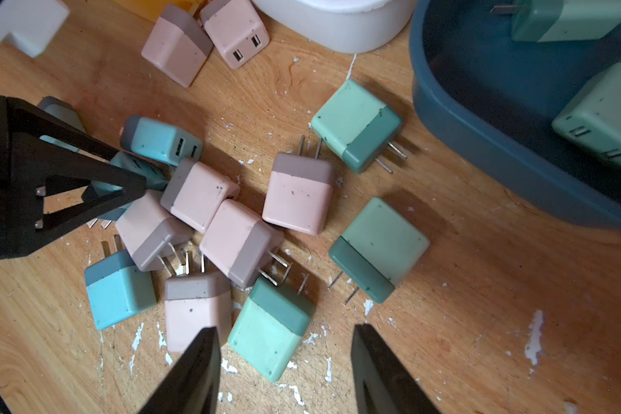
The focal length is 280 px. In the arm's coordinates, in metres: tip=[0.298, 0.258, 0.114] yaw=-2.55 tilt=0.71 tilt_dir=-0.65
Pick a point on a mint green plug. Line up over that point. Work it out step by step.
Mint green plug: at (268, 326)
Where the gripper would land: (324, 293)
Gap right in the picture ~ -0.032 m
Gap up in the picture ~ -0.016 m
Picture right, in the arm's axes = (cos(yaw), sin(yaw)) = (cos(-2.55), sin(-2.55)) = (-0.830, -0.558)
Picture up, in the arm's axes = (-sin(yaw), cos(yaw)) = (0.558, -0.830)
Move = gap right * picture right + gap up * picture up = -0.032 * (-0.830, -0.558) + (-0.016) * (0.558, -0.830) = (0.018, 0.031) m
Goal = tip + move = (0.298, 0.258) + (0.018, 0.031) = (0.316, 0.289) m
Length of the move = sqrt(0.018**2 + 0.031**2) = 0.036 m
Lined up already (within 0.02 m)? 0.036 >= 0.02, so no
